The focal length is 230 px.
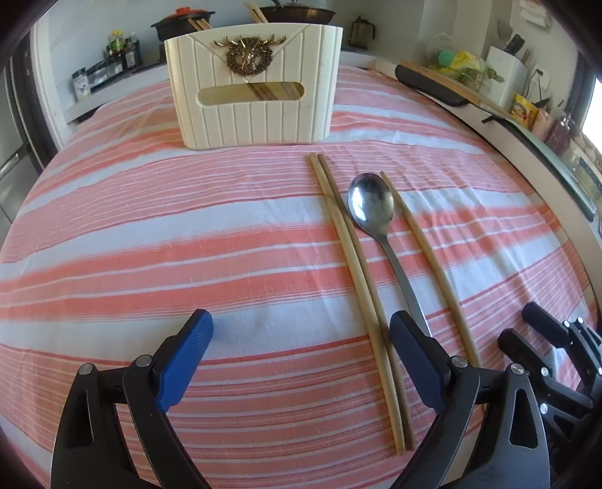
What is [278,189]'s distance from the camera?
0.173 meters

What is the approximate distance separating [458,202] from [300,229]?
161 mm

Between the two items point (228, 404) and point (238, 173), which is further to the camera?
point (238, 173)

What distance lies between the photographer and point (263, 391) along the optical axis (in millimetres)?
93

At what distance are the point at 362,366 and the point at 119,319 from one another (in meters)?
0.141

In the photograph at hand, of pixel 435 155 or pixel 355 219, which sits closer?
pixel 355 219

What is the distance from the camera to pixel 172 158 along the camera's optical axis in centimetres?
19.6

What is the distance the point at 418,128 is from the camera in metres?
0.277

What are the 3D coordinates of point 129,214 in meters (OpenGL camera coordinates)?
(-0.138, 0.028, -0.152)

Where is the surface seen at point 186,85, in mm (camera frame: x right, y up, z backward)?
(-99, 144, -150)

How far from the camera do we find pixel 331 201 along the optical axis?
0.167m

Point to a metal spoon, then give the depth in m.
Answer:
[376,222], 0.150 m

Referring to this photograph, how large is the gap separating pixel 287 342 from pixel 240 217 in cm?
8.9

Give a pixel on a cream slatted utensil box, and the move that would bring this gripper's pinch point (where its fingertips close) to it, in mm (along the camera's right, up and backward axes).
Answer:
(254,85), offset (-38, 177, -32)

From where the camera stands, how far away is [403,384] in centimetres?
9.6

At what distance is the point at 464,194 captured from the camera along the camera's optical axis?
0.194 meters

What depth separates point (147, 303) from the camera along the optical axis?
0.372 feet

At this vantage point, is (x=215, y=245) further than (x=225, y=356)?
Yes

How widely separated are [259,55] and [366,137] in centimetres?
15.0

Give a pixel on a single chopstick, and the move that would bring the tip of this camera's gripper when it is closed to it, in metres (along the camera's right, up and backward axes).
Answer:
[436,266], offset (0.095, 0.023, -0.010)
